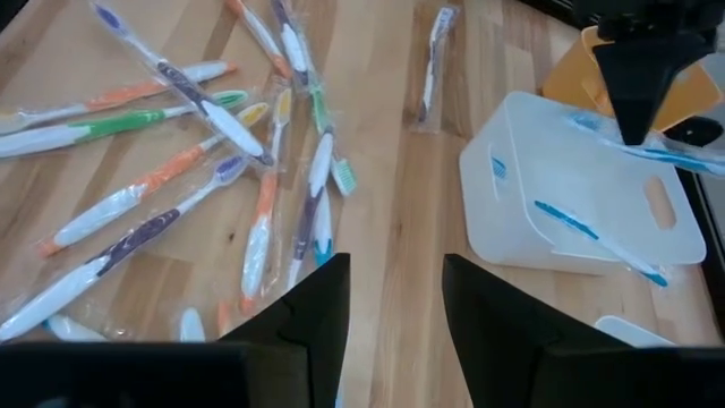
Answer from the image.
Estimate the left/right move needed to align the gripper with the white bin at (532,159). Report lengths in m. Reply in plain English. -> Laterally, the white bin at (532,159) lies away from the gripper tips by 0.175 metres to the right.
Looking at this wrist-camera photo, should the end effector go up or down to be pointed right at the toothbrush at (74,283)? Reply in plain English. -> For pointing at the toothbrush at (74,283), the required shift in the wrist image is down.
What's the left-right separation from the fingertips to the toothbrush at (74,283), in m? Reply in plain English. -> The lateral offset of the toothbrush at (74,283) from the gripper fingertips is 0.177 metres to the left.
How far ahead of the fingertips is the white bin at (532,159), measured along the gripper's pointing direction, in m? Reply in plain English. -> To be level with the white bin at (532,159), the gripper must still advance 0.298 metres.
How far does the hand need to go straight ahead to be even with the toothbrush at (74,283), in m? Reply in plain English. -> The axial distance from the jaws to the toothbrush at (74,283) is 0.085 metres.
